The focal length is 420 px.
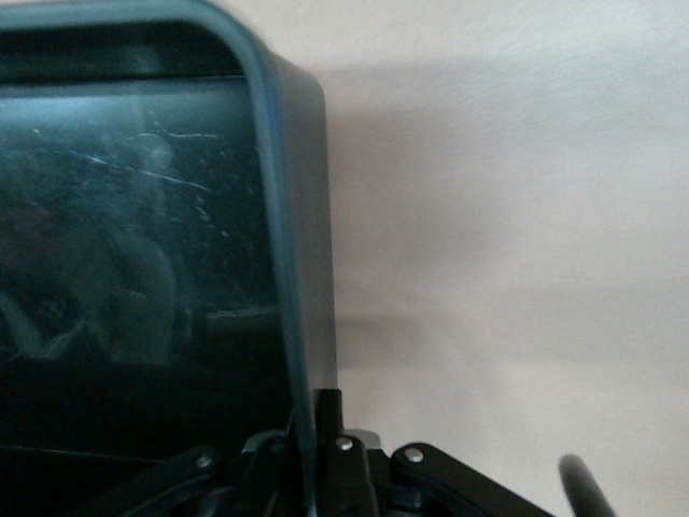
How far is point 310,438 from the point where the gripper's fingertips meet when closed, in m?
0.05

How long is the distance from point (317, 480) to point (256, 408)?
11.0 centimetres

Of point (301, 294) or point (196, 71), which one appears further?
point (196, 71)

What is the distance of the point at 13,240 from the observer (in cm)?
19.1

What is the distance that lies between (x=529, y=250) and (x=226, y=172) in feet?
0.44

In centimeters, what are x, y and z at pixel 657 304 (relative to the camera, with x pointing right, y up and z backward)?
(13.7, -1.9, -18.2)

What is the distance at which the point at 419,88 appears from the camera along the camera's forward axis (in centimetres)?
16.8

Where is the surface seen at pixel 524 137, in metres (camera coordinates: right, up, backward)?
(0.072, 0.050, -0.168)

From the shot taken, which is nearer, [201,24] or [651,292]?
[201,24]

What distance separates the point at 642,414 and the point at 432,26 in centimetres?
20.3

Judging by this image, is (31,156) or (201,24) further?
(31,156)

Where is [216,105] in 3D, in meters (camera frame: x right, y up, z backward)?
(-0.051, 0.060, -0.161)

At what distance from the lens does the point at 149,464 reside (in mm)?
230

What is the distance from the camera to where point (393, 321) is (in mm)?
205

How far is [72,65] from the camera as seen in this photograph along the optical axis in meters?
0.14

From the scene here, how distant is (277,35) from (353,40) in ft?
0.10

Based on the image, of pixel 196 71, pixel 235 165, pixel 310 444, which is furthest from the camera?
pixel 235 165

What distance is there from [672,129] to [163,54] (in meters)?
0.18

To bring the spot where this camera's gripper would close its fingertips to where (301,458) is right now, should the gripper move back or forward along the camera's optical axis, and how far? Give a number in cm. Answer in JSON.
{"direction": "back", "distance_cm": 4.7}

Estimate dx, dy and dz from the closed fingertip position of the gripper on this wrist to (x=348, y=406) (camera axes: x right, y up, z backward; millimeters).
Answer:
(11, -18, -58)

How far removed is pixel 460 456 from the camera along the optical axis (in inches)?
8.71

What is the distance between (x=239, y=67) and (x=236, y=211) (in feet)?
0.19

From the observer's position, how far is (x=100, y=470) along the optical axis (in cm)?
23.0

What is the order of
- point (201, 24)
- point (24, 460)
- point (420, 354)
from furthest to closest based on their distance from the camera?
point (24, 460) > point (420, 354) > point (201, 24)

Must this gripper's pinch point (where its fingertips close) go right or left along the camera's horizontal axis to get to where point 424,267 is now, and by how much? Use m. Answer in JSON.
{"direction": "right", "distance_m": 0.047}

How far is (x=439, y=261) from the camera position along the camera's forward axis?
19.1 centimetres

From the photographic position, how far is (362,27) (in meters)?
0.16
